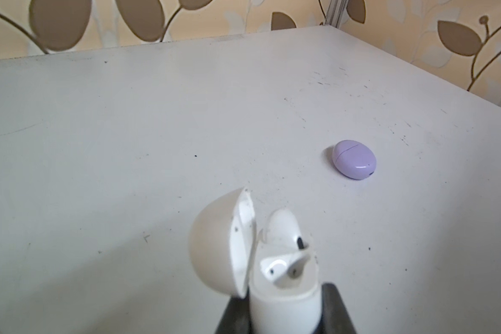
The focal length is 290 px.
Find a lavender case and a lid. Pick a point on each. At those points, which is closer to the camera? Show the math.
Lavender case: at (354, 158), depth ≈ 30.6 cm
Lid: at (218, 241), depth ≈ 8.5 cm
Comparison: 8.5 < 30.6
Closer: lid
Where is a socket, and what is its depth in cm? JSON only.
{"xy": [279, 270], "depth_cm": 8.1}
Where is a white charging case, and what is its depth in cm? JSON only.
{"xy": [284, 328], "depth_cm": 7.3}
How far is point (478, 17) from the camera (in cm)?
62.9
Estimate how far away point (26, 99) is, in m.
0.30
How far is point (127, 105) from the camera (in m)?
0.32
